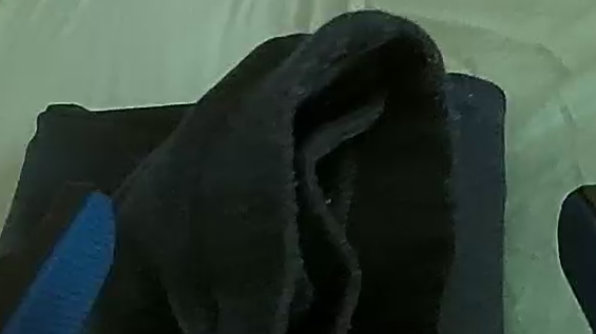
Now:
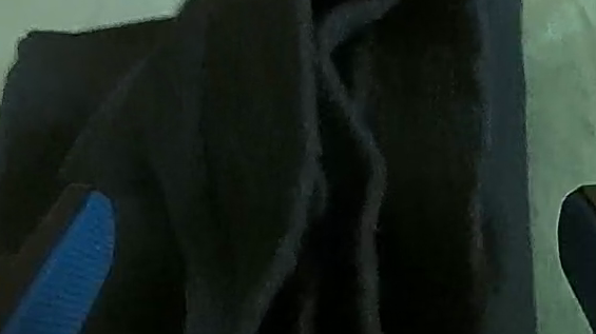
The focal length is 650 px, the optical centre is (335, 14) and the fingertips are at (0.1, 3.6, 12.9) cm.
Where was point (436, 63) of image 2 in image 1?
[410, 177]
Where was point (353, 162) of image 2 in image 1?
[332, 267]
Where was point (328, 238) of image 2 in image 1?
out of view
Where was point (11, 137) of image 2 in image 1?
[30, 204]
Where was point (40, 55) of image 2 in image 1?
[58, 132]
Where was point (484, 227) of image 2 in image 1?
[451, 324]
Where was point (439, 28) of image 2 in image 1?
[414, 146]
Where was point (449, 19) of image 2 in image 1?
[423, 138]
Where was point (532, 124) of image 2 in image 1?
[510, 219]
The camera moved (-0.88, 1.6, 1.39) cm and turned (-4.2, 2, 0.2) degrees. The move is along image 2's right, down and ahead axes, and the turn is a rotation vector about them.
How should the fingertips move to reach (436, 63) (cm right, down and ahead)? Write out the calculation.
Match in image 1: (410, 177)
Lens distortion: small
Corrected for the turn = (410, 177) rotated by (4.2, -2, -0.2) degrees = (387, 127)
Shift in y = 127 - 63 = 64 px
Pixels from centre = 127 - 14 = 113 px
Depth = (focal length * move down - pixels from centre * move ahead) / shift = (650 * 1.6 - 113 * 1.39) / 64 = (1040 - 157.07) / 64 = 882.93 / 64 = 13.8 cm
Right of the camera = (x - centre x) * depth / focal length = (436 - 335) * 13.8 / 650 = 2.1 cm
Down from the camera = (y - centre y) * depth / focal length = (63 - 14) * 13.8 / 650 = 1.0 cm
From the fingertips = (right, down, depth) - fingertips = (2.1, 1.0, 13.8) - (0.1, 3.6, 12.9) = (2.0, -2.6, 0.9) cm
If I closed now, would that point be between the fingertips? no
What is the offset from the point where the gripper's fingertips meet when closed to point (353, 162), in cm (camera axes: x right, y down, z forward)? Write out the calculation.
Match in image 1: (332, 267)
Lens distortion: too large to triangulate
Estimated depth: about 13.0 cm
Right of the camera = (x - centre x) * depth / focal length = (353 - 335) * 13.0 / 650 = 0.4 cm
Down from the camera = (y - centre y) * depth / focal length = (162 - 14) * 13.0 / 650 = 3.0 cm
From the fingertips = (right, down, depth) - fingertips = (0.4, 3.0, 13.0) - (0.1, 3.6, 12.9) = (0.3, -0.6, 0.1) cm
If I closed now, would that point be between the fingertips? yes
